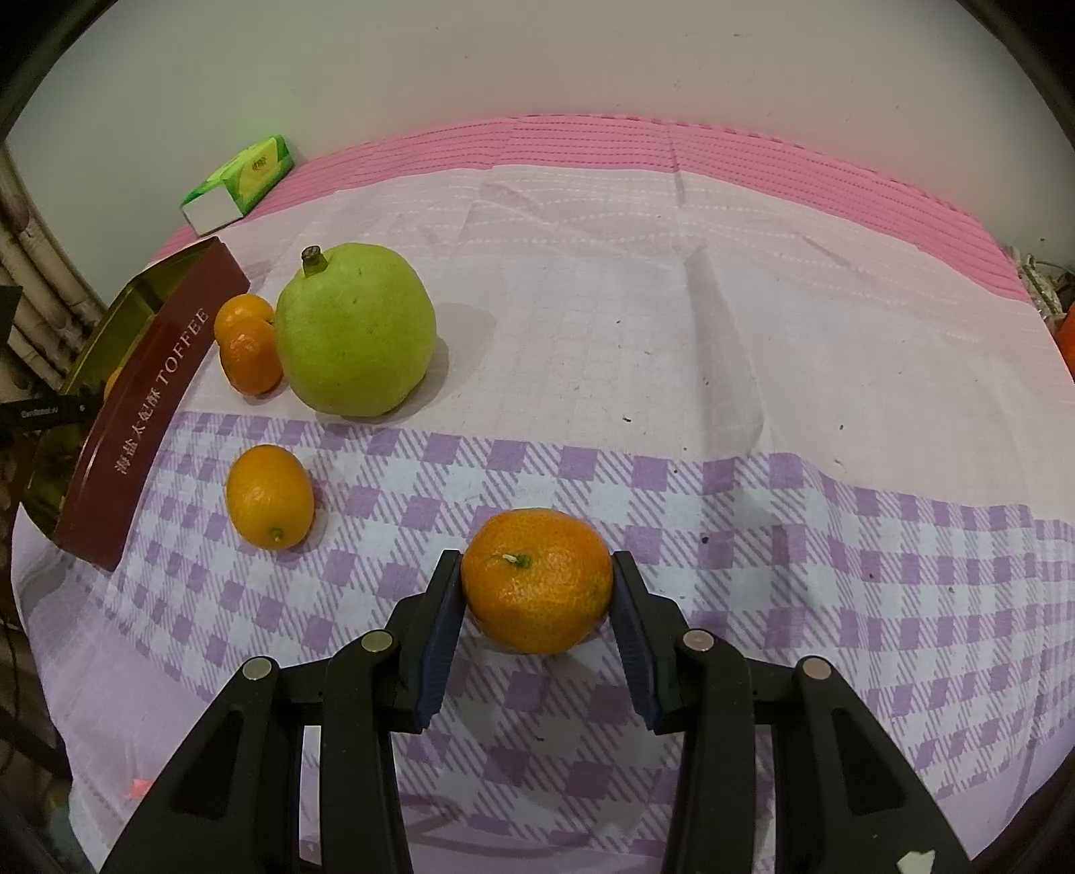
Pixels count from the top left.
**I'd like the distance from the camera to the small orange citrus located at 535,569. I need it in inches. Round it. Use a full sentence.**
Seen from the camera, the small orange citrus located at 535,569 lies at a depth of 4 in.

**Which is closest to the camera between the green pear located at 356,323 and the green tissue pack located at 244,180? Use a full sentence.**
Measured from the camera, the closer of the green pear located at 356,323 and the green tissue pack located at 244,180 is the green pear.

**The small orange citrus located at 535,569 less wide than 3 in? (Y/N)**
Y

